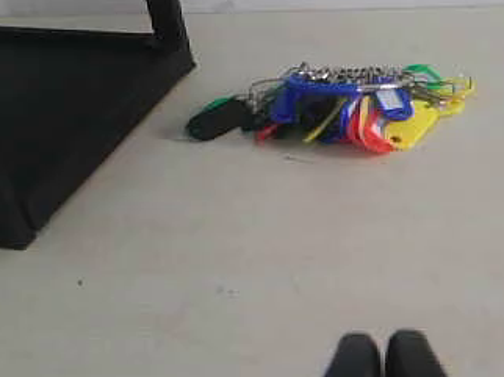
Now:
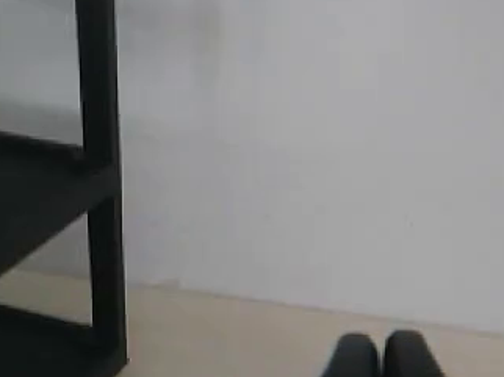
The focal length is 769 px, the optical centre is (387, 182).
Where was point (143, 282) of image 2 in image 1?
[198, 8]
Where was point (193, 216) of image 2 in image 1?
out of view
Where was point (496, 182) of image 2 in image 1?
out of view
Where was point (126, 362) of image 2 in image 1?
[193, 66]
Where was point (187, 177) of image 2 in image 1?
out of view
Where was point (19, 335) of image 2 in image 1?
[86, 54]
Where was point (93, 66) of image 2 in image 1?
out of view
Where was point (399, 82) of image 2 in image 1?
out of view
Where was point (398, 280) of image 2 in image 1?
out of view
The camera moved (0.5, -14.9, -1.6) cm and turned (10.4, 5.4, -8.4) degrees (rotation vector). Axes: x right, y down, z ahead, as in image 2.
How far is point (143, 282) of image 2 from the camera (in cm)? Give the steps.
In image 1: (198, 8)
Lens distortion: small
Without the rotation = (198, 8) rotated by (-10.4, -5.4, 8.4) degrees = (143, 117)
Shift in y = 117 − 282 = -165 px
Pixels from centre = 117 − 182 = -65 px
Depth = (focal length × move down − pixels from centre × move ahead) ÷ shift = (769 × (-14.9) − (-65) × (-1.6)) ÷ (-165) = (-11458.1 − 104) ÷ (-165) = -11562.1 ÷ (-165) = 70.1 cm
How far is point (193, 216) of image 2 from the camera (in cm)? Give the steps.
In image 1: out of view, so can't triangulate
Depth by eye ≈ 67.3 cm
